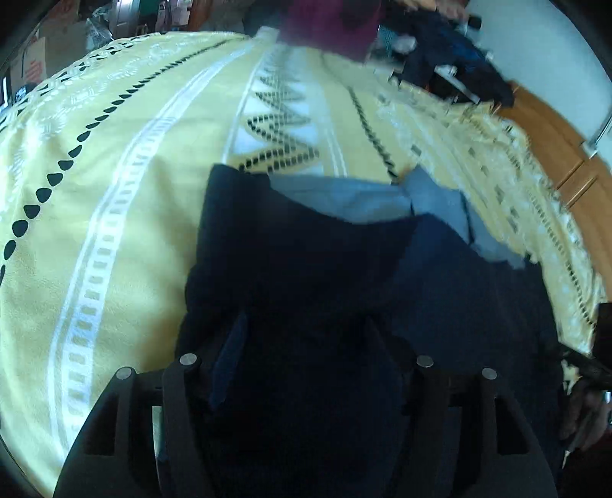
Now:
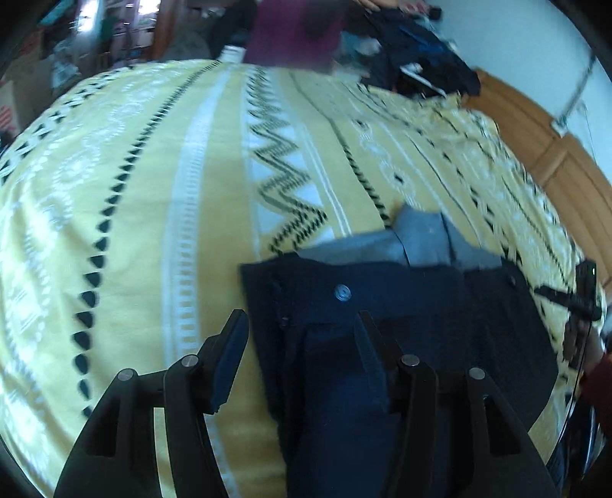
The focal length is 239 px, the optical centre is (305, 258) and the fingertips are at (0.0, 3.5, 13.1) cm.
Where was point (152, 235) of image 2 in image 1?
[119, 142]
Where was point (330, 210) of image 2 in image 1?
[325, 149]
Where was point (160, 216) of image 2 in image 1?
[135, 129]
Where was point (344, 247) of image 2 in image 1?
[333, 184]
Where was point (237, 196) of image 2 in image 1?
[220, 121]
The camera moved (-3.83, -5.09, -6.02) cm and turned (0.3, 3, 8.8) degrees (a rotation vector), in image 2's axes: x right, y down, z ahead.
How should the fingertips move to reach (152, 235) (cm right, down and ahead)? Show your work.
In image 1: (119, 142)
Lens distortion: too large to triangulate
Depth by eye ≈ 20.1 cm
Right of the camera ≈ -15.3 cm
Down from the camera ≈ -2.3 cm
Offset = (right, down, depth) - fingertips = (-15.3, -2.3, 20.1) - (0.0, 3.5, 13.1) = (-15.3, -5.8, 7.0) cm
Between the fingers? no
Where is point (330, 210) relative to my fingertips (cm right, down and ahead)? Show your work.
In image 1: (325, 149)
Lens distortion: too large to triangulate
Depth by eye ≈ 27.9 cm
Right of the camera ≈ 3.0 cm
Down from the camera ≈ -5.8 cm
Offset = (right, down, depth) - fingertips = (3.0, -5.8, 27.9) - (0.0, 3.5, 13.1) = (3.0, -9.3, 14.8) cm
Between the fingers? no
